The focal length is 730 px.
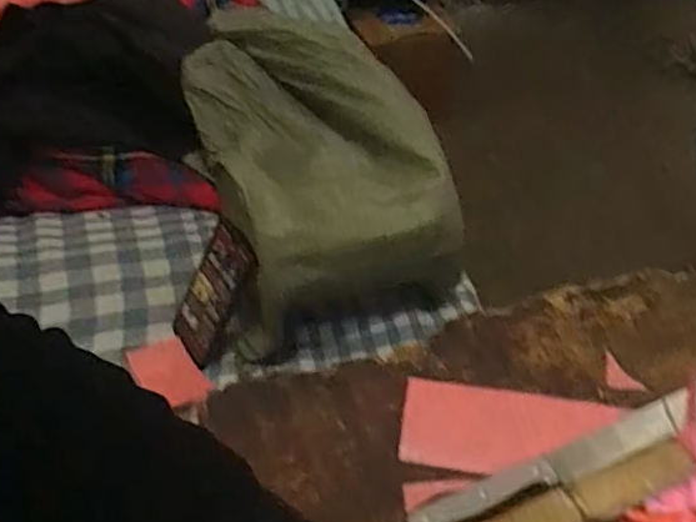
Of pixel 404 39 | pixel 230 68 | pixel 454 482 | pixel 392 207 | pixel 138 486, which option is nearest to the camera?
pixel 138 486

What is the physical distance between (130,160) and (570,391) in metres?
0.70

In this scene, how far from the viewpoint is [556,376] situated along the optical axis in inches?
22.89

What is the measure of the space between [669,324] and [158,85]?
75.9 cm

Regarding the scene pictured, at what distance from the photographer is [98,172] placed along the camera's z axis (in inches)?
40.73

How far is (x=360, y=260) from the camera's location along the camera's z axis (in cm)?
76.8

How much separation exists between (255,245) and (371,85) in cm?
27.2

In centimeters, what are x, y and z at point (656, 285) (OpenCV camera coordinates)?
(27.0, 2.1, 63.9)

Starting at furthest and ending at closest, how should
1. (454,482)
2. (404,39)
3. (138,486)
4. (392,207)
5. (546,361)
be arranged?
1. (404,39)
2. (392,207)
3. (546,361)
4. (454,482)
5. (138,486)

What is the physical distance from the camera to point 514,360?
0.59m

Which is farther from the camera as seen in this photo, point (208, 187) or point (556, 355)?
point (208, 187)

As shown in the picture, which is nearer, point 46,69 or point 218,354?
point 218,354

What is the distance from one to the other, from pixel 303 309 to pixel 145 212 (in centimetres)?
33.4

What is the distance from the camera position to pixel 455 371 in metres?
0.59

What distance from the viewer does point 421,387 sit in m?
0.57

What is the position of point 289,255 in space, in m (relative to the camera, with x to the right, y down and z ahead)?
(-0.060, -0.006, 0.747)

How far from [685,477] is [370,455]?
221 mm

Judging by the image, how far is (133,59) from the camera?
105.0cm

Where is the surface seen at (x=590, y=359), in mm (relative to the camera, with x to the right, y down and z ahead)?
(196, 79, 590)

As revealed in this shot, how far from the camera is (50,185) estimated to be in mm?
1062

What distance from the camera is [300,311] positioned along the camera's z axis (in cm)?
82.0

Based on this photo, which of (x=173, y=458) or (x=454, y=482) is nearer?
(x=173, y=458)

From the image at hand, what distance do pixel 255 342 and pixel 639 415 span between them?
439mm
